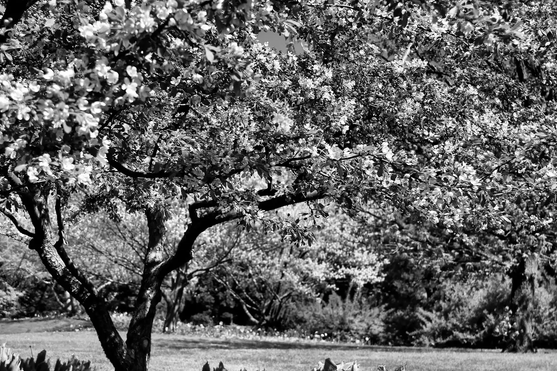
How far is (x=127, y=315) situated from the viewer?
23.8 meters

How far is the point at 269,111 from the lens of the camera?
14.2ft

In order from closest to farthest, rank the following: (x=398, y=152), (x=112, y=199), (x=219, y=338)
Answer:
(x=398, y=152) → (x=112, y=199) → (x=219, y=338)

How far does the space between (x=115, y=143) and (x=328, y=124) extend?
1.69m

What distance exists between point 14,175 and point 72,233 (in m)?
17.9

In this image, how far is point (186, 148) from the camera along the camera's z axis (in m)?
3.84

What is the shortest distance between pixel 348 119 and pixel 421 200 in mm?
1571

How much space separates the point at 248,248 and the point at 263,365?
8.82 meters

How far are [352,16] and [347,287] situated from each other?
24.2m

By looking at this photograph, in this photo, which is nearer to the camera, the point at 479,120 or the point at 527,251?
the point at 479,120

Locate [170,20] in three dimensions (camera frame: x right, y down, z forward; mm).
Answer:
(-406, -623, 2186)

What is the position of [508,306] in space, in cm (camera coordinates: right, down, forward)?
(653, 343, 1652)

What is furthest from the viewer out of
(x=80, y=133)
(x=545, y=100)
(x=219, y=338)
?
(x=219, y=338)

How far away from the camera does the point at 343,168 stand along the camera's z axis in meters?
3.12

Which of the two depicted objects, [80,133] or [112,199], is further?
[112,199]

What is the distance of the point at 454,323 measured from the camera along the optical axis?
61.1ft

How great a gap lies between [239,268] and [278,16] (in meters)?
19.8

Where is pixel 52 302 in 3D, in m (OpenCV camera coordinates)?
(-11.90, 6.18, 30.29)

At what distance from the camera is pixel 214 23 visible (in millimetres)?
2861

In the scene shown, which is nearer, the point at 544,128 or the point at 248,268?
the point at 544,128

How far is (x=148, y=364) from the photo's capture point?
222 inches

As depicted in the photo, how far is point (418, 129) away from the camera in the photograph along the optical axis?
5787 mm

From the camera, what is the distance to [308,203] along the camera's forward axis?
14.9 feet
